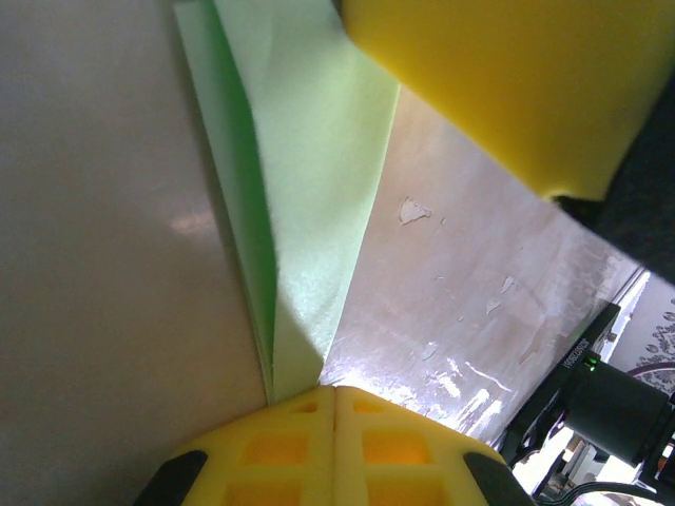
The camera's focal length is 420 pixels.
Compute the norm of the vector from the point at (x=347, y=464) to the point at (x=451, y=334). Report lengths in m. 0.081 m.
depth from camera for the point at (x=315, y=211)
Report lengths in m. 0.066 m.
Need depth of the point at (x=223, y=372) from the camera. Report lengths in m. 0.068 m.
How far away does the point at (x=218, y=438) sit from the point where this was shot? Report lengths in m. 0.068 m.
Which has the lower depth value, the point at (x=600, y=380) or the point at (x=391, y=369)? The point at (x=391, y=369).
how far away is the point at (x=347, y=464) from the camera in this shot
Report lengths in m. 0.060 m.
In this picture, how far from the camera is the point at (x=451, y=334)? Report lengths in m. 0.133 m.
